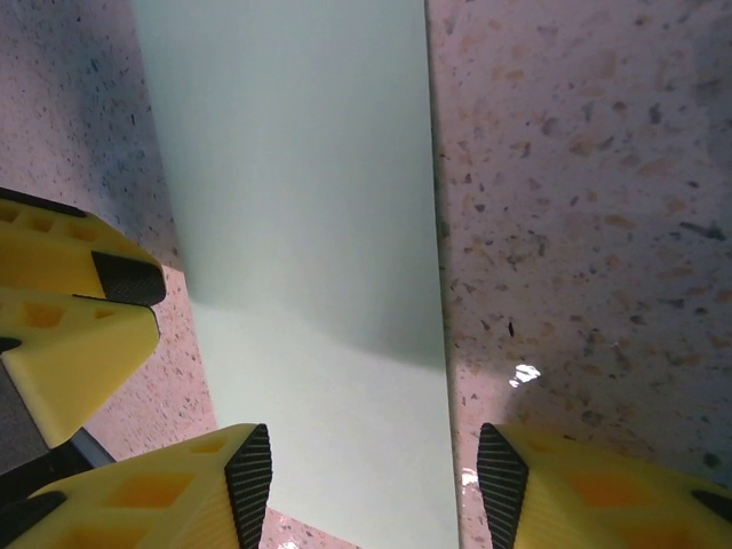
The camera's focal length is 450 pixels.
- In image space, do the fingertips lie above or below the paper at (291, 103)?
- below
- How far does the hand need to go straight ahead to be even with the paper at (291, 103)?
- 5 centimeters
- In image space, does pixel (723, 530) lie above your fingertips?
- no
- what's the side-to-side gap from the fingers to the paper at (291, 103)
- left by 2 centimeters
